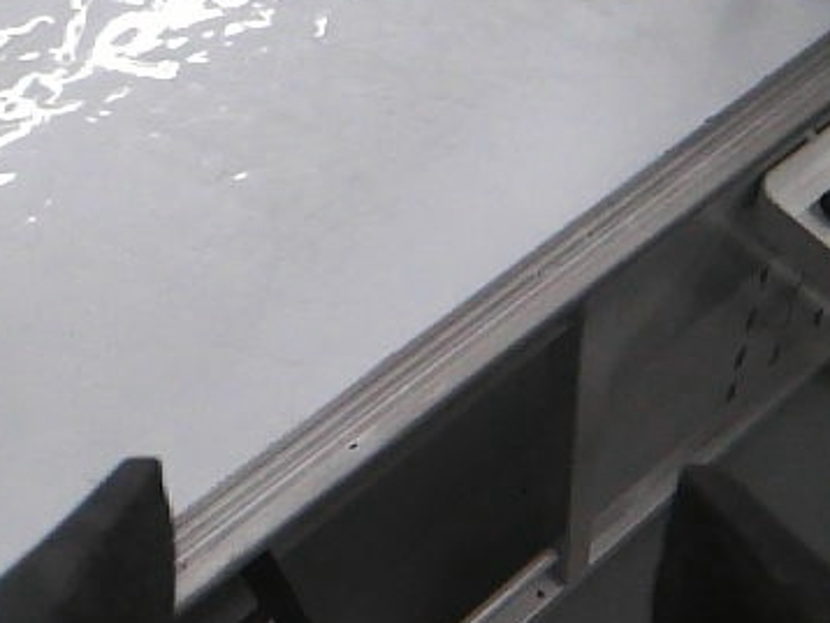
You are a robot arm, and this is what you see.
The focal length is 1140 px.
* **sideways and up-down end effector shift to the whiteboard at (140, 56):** 6 centimeters left, 2 centimeters up.
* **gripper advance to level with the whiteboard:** 16 centimeters.
